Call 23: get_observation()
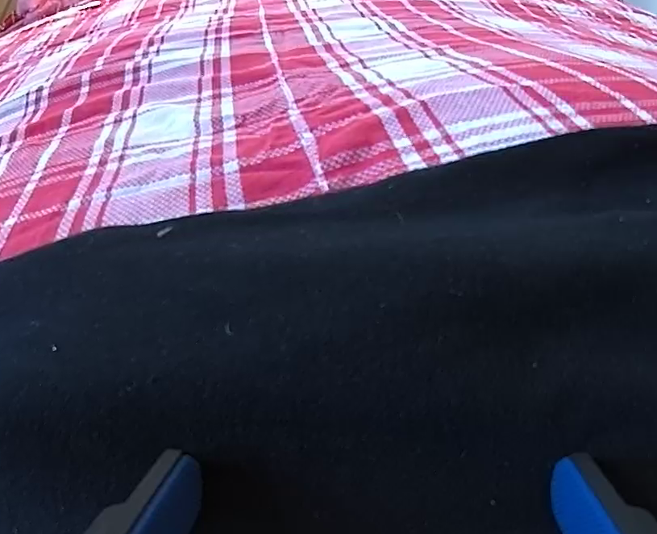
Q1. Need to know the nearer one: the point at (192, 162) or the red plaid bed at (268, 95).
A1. The point at (192, 162)

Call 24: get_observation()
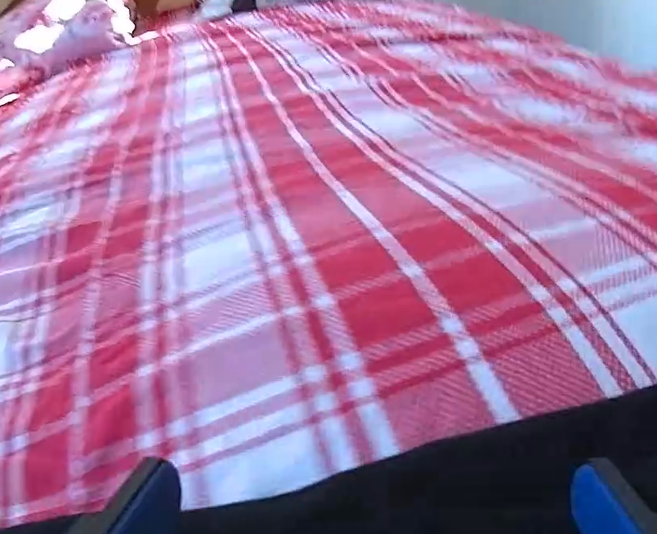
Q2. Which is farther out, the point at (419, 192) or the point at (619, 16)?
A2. The point at (619, 16)

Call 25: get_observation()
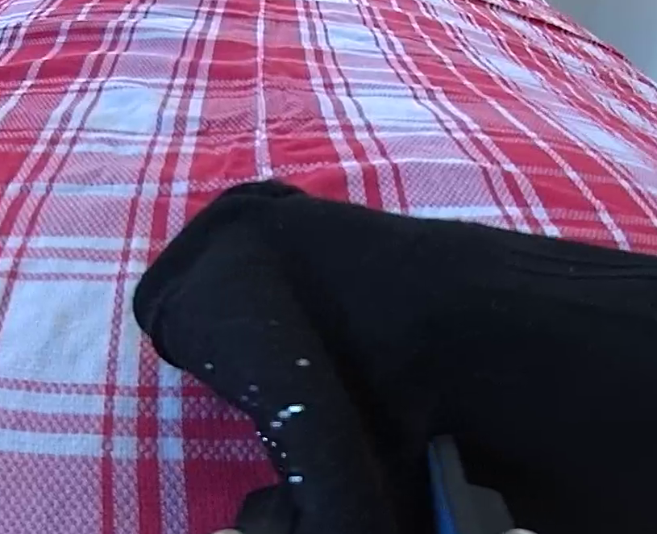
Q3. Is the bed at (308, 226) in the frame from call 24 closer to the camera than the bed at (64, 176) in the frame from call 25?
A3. Nope

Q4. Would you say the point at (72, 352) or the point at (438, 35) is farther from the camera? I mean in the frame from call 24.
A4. The point at (438, 35)

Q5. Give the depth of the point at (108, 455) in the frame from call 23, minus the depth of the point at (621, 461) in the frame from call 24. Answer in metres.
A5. -0.020 m

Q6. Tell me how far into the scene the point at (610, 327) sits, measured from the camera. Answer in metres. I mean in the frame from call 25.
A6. 0.130 m

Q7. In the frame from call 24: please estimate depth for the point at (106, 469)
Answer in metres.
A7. 0.168 m

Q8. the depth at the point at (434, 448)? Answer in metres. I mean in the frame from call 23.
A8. 0.101 m

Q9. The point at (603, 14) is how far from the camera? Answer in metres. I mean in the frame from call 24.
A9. 1.435 m

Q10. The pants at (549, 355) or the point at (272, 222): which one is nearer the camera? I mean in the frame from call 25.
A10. The pants at (549, 355)

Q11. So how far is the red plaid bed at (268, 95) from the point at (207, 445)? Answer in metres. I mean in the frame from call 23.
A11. 0.247 m

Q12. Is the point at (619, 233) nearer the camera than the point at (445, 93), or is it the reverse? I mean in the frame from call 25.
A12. The point at (619, 233)

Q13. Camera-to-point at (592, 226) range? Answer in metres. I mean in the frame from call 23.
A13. 0.136 m

